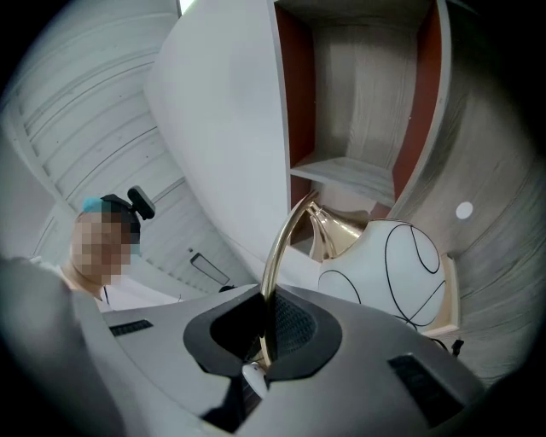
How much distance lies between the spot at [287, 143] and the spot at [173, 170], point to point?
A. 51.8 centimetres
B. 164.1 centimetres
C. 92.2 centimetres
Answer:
B
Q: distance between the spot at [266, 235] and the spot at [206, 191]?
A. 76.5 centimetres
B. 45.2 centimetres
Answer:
A
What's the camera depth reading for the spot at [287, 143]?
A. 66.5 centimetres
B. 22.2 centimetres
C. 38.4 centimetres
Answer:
B
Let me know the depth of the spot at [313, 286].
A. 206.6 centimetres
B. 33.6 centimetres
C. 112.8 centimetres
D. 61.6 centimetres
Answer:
C
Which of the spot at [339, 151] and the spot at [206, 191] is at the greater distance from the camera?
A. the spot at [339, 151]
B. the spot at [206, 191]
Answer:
B
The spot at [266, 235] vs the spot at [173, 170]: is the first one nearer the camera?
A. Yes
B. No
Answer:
A
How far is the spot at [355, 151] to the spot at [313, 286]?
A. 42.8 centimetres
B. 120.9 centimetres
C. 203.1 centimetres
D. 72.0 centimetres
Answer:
B
